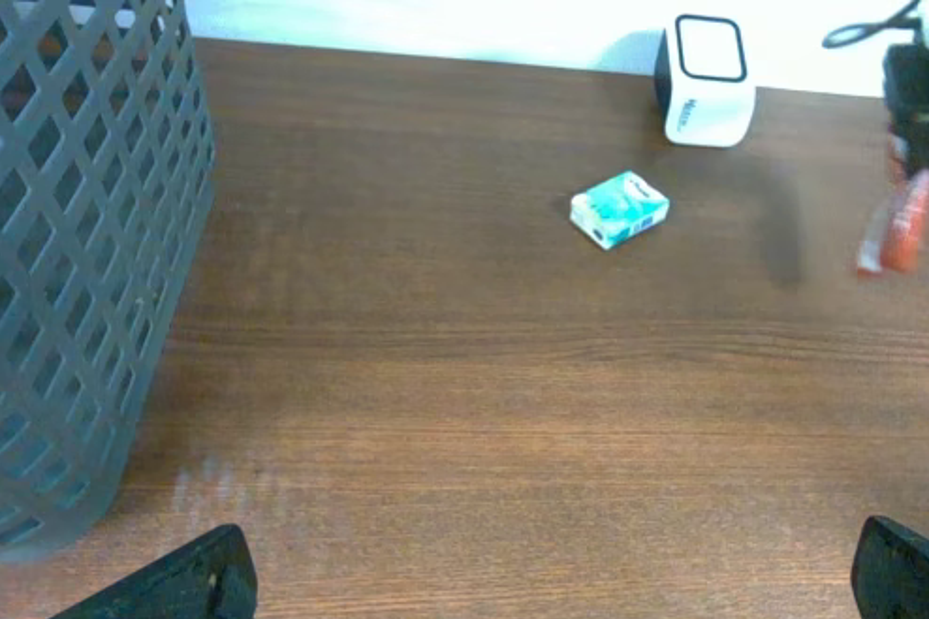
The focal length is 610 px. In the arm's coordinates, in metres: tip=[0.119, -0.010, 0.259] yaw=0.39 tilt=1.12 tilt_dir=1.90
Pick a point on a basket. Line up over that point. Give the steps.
Basket: pixel (81, 119)
Going straight down, the gripper lands: below the image
Error right in the image ≈ -0.208 m
Error up in the image ≈ 0.216 m
Image right, in the arm's axes = (cos(yaw), sin(yaw)) = (cos(0.39), sin(0.39)) = (0.925, 0.380)
Image up, in the arm's axes = (-sin(yaw), cos(yaw)) = (-0.380, 0.925)
Move = error right * image right + error up * image up = -0.208 * (0.925, 0.380) + 0.216 * (-0.380, 0.925) = (-0.274, 0.121) m
Target = tip + move = (0.119, -0.010) + (-0.274, 0.121) = (-0.155, 0.111) m
Distance to move = sqrt((-0.274)^2 + 0.121^2) = 0.300 m
Lined up before the move (within 0.02 m)? 0.300 >= 0.02, so no
